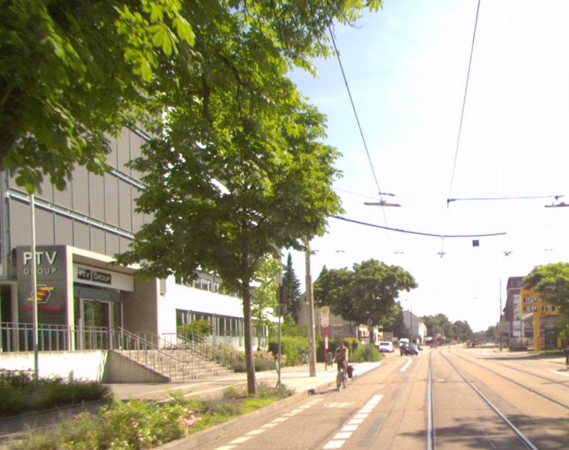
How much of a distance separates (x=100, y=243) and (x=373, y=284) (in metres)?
20.5

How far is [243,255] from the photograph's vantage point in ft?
43.4

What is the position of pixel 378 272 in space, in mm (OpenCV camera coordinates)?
(8366, 3882, 42469)

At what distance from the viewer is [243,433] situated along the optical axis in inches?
377

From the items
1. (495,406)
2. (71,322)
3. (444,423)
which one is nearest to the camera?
(444,423)

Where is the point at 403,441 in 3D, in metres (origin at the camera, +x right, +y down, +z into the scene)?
(1.87, 3.50, 7.14)

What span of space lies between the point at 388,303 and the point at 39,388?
32987mm

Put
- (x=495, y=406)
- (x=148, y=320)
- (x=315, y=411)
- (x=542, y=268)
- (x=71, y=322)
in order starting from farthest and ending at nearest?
1. (x=542, y=268)
2. (x=148, y=320)
3. (x=71, y=322)
4. (x=315, y=411)
5. (x=495, y=406)

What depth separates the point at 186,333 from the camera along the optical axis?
94.1ft

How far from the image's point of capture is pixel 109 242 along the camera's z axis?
92.8ft

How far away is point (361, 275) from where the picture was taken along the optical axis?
40997 mm

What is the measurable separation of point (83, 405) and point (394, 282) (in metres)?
30.9

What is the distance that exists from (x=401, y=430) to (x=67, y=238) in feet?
69.1

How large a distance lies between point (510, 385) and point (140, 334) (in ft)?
53.1

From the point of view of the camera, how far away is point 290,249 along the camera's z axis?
1458 cm

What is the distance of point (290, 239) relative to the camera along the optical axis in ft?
47.4

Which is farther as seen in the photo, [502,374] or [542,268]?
[542,268]

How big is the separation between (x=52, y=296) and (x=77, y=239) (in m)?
4.84

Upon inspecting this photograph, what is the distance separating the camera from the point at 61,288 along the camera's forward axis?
21.9 metres

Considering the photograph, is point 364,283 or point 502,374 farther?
point 364,283

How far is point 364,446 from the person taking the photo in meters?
7.06

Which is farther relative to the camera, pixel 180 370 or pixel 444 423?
pixel 180 370

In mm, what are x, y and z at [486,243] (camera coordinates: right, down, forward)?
(8997, 498, 20324)
